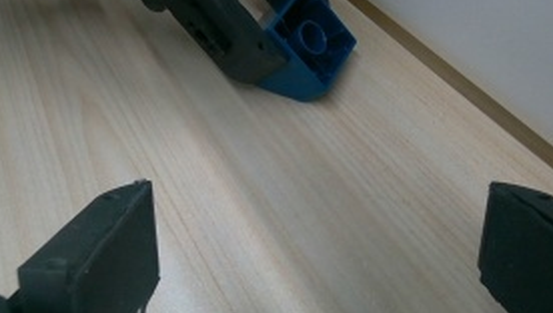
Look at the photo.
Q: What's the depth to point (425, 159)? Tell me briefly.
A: It's about 15.3cm away.
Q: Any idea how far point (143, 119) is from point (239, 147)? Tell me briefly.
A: The distance is about 4.5cm.
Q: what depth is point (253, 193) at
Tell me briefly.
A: It's 15.4cm away.
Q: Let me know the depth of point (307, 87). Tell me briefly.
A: Around 17.0cm.
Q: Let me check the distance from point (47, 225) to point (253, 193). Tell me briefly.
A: Straight line: 7.6cm.
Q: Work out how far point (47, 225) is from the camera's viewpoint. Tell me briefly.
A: Approximately 15.7cm.
